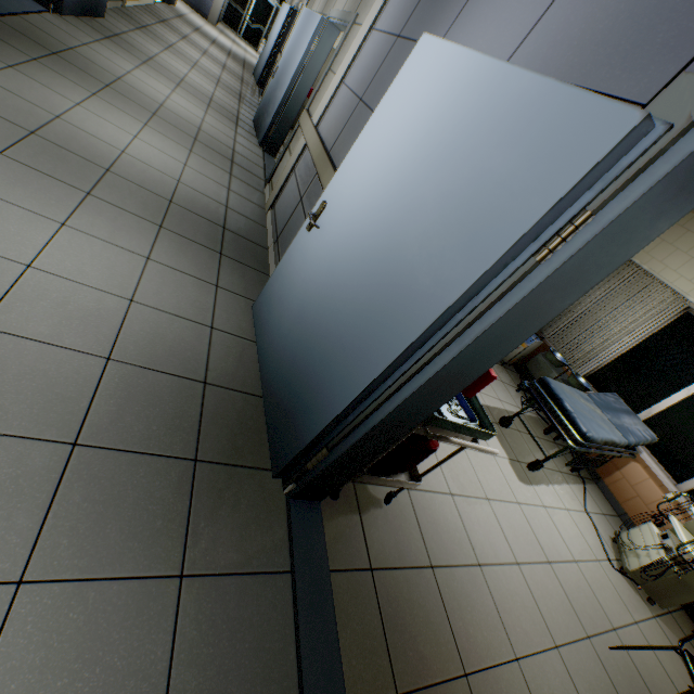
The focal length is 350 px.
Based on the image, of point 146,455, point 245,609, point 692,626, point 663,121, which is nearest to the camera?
point 663,121

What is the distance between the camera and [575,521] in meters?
3.77

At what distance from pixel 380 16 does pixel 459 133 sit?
282cm

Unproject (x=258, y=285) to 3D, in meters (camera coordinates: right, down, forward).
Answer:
(-0.80, -0.55, 3.13)

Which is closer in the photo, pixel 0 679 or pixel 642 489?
pixel 0 679

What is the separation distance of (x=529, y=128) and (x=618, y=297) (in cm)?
554

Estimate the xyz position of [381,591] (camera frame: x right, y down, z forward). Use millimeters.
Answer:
(183, 1308, 1855)

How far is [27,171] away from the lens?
92.9 inches

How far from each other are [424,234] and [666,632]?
4.65 metres

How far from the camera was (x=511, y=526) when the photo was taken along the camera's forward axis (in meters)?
2.98

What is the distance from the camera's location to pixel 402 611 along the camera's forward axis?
1855mm

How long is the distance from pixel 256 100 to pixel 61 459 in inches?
394

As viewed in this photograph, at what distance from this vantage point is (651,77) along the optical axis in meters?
1.01

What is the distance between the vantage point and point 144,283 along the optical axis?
2318 mm

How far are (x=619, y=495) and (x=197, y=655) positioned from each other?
5.50m

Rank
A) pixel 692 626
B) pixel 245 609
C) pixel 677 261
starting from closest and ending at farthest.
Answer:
1. pixel 245 609
2. pixel 692 626
3. pixel 677 261

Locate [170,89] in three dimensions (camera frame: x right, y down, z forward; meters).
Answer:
(-2.70, -3.95, 5.32)

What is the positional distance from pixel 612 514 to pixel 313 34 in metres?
7.91

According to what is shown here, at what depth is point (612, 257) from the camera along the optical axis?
1065 mm

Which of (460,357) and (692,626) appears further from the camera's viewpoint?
(692,626)

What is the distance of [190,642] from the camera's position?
50.0 inches

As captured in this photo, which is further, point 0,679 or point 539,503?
point 539,503

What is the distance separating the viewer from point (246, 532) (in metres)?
1.64
